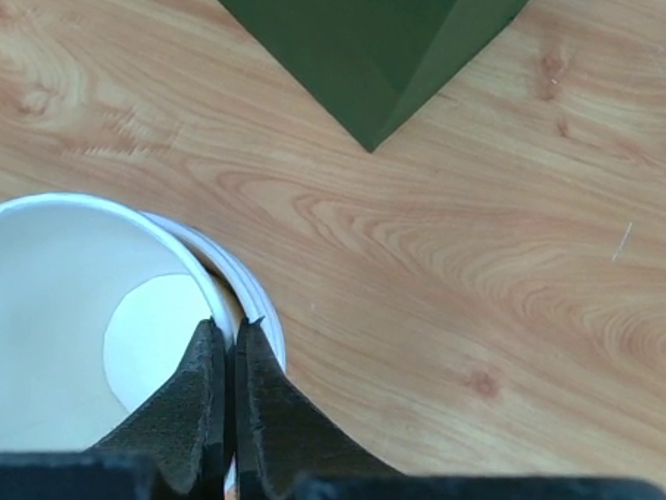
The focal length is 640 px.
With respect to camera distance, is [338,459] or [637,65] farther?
[637,65]

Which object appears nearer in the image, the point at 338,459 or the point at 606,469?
the point at 338,459

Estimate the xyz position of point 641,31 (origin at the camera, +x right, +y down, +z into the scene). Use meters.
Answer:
(0.164, -0.118, 0.371)

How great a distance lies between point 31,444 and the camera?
15.7 cm

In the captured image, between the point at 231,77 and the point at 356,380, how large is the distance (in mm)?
175

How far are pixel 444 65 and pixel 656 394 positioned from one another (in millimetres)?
199

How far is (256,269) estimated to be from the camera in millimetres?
332

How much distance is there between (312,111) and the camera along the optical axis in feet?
1.139

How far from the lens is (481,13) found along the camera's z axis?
25.3cm

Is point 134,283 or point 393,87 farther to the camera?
point 393,87

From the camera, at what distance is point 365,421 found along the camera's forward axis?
1.075 feet

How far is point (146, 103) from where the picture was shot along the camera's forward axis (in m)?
0.339

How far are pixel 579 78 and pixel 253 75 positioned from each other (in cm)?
17.5

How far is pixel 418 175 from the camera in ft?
1.143

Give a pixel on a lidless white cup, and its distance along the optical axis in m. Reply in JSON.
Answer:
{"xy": [15, 330], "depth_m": 0.158}

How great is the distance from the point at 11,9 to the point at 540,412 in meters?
0.359

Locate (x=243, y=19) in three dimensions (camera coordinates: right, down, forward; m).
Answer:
(-0.049, -0.124, 0.342)

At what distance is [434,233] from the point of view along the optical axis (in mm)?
345
